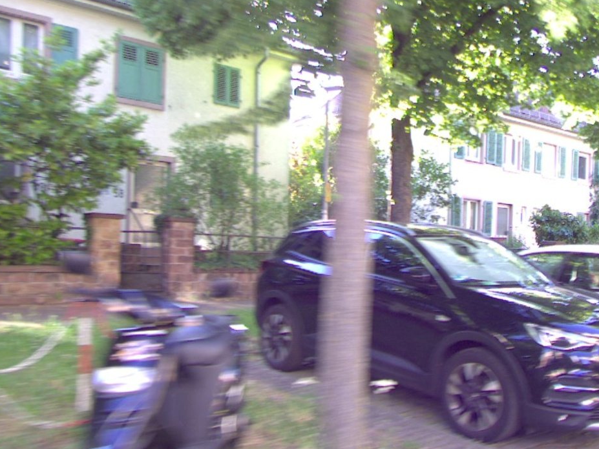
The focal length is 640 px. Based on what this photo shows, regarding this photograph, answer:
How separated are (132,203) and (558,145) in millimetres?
19386

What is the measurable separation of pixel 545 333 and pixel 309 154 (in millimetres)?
15822

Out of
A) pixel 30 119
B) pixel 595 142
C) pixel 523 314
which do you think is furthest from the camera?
pixel 595 142

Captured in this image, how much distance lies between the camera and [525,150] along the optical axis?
26081mm

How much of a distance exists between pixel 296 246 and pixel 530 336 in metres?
3.14

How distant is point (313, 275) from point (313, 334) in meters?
0.57

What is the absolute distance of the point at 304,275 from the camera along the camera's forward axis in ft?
21.4

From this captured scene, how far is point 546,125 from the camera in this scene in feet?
87.6

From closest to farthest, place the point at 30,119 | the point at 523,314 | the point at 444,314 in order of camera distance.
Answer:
the point at 523,314 → the point at 444,314 → the point at 30,119

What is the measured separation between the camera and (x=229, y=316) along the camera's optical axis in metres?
3.72

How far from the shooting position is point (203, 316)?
10.4ft

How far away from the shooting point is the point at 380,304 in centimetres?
558

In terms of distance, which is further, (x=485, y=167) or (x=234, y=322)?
(x=485, y=167)

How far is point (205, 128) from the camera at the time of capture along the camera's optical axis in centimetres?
446

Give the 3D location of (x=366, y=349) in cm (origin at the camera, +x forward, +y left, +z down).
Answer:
(581, -62, 111)

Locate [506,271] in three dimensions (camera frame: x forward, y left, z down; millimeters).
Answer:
(5779, -1918, 412)

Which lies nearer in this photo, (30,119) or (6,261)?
(30,119)

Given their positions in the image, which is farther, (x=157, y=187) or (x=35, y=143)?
(x=157, y=187)

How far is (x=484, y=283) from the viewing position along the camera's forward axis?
5140 mm

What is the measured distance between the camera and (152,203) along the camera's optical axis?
45.5ft

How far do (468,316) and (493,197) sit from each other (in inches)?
829

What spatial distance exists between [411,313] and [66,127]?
720 cm

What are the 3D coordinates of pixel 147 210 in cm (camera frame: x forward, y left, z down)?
(1404, 321, -28)
